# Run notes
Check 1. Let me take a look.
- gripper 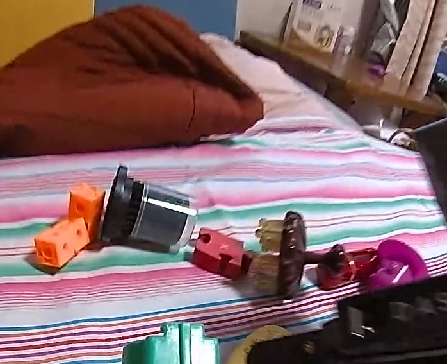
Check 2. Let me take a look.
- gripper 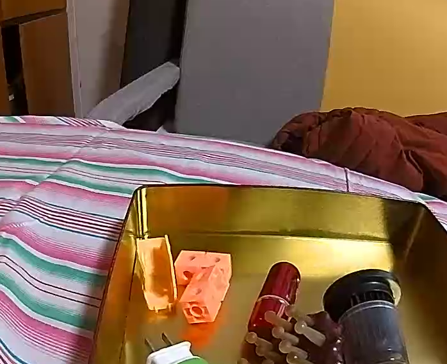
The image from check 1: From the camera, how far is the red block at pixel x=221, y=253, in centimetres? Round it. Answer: 29 cm
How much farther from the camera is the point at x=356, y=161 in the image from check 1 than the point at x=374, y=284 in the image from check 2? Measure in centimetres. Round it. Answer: 30 cm
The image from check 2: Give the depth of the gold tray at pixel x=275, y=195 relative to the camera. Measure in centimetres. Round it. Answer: 35 cm
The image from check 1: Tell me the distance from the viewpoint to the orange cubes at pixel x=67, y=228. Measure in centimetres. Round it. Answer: 26 cm
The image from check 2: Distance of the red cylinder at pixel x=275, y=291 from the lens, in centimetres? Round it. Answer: 26 cm
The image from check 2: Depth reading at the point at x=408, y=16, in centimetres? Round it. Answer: 89 cm
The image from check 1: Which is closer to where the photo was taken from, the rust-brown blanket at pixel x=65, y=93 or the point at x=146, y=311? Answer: the point at x=146, y=311
